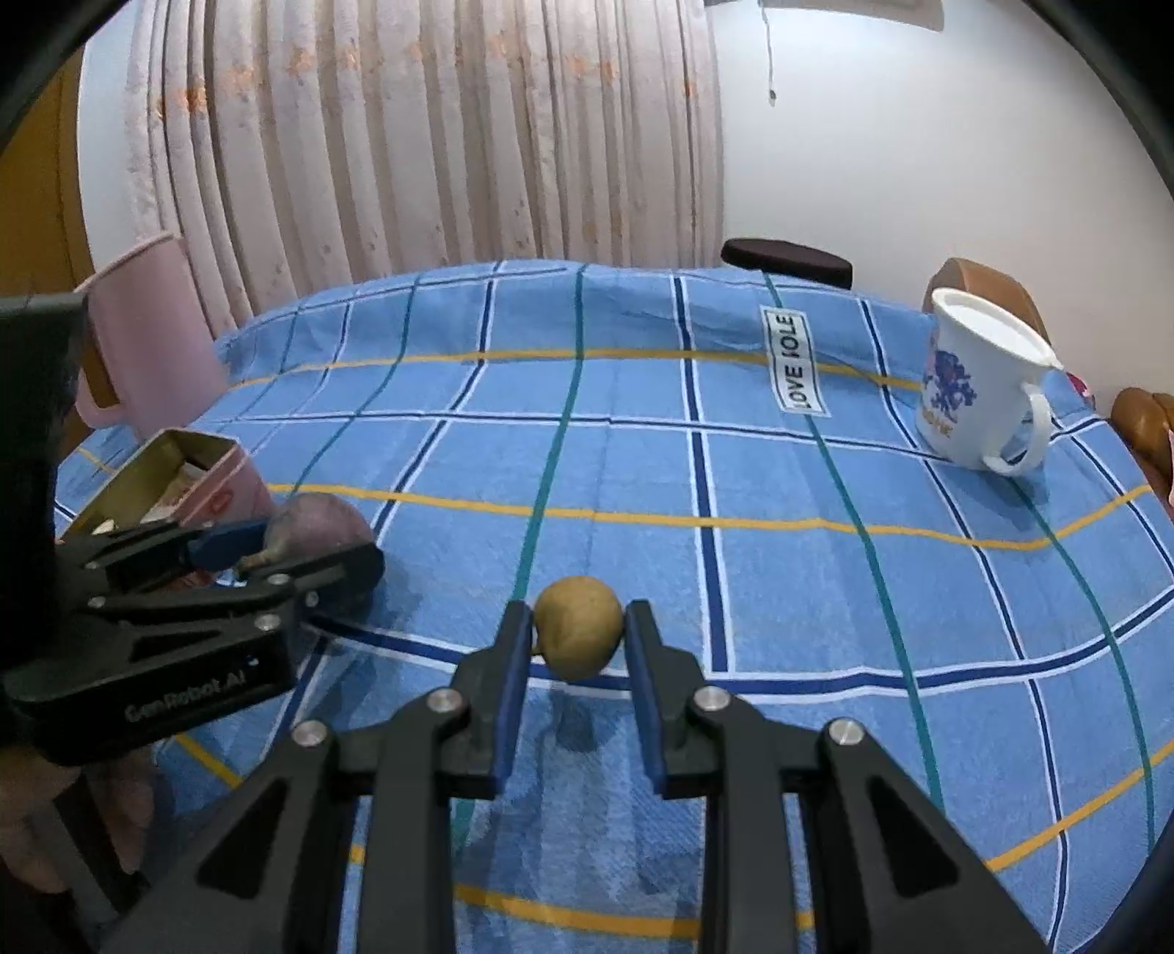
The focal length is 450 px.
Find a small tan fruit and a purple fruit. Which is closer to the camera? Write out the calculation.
Small tan fruit: at (577, 610), depth: about 11.3 cm
Purple fruit: at (312, 525), depth: about 14.3 cm
Compare the depths: 11.3 < 14.3
Closer: small tan fruit
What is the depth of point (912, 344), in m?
0.264
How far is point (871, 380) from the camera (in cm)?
27.1
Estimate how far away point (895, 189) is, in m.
1.349
